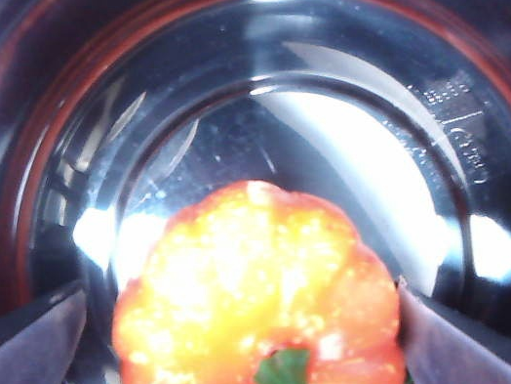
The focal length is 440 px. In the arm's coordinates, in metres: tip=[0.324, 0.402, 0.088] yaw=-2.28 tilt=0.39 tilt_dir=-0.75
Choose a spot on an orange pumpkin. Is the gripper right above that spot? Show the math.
Orange pumpkin: pixel (253, 307)
Spot straight below the gripper: (239, 292)
Gap right in the picture ~ 0.002 m
Gap up in the picture ~ 0.003 m
Picture right, in the arm's axes = (cos(yaw), sin(yaw)) = (cos(-2.28), sin(-2.28)) = (-0.651, -0.759)
Picture up, in the arm's axes = (-sin(yaw), cos(yaw)) = (0.759, -0.651)
Move = gap right * picture right + gap up * picture up = 0.002 * (-0.651, -0.759) + 0.003 * (0.759, -0.651) = (0.001, -0.003) m
Target = tip + move = (0.324, 0.402) + (0.001, -0.003) = (0.325, 0.399) m
Distance to move = sqrt(0.001**2 + (-0.003)**2) = 0.003 m
Lined up (within 0.02 m)? 0.003 < 0.02, so yes
